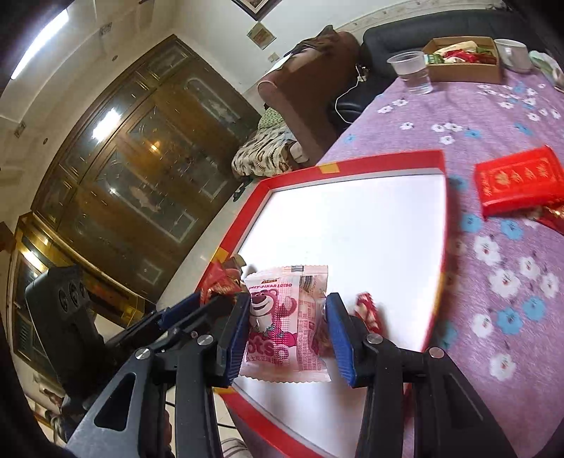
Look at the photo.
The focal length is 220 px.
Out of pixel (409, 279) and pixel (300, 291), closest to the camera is pixel (300, 291).
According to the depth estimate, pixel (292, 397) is 14 cm from the camera.
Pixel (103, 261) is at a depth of 226 cm.
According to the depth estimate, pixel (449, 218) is 15 cm from the camera.
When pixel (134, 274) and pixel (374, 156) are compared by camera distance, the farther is pixel (134, 274).
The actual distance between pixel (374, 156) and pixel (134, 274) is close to 338 cm.
